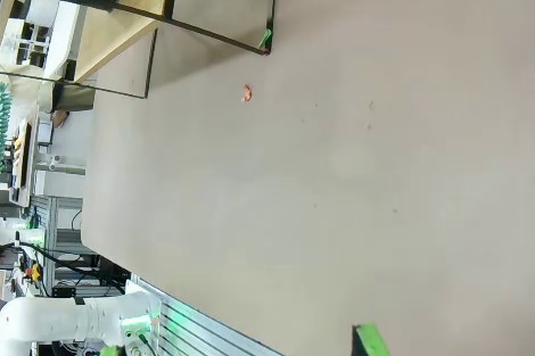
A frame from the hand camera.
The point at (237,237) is 0cm above the table.
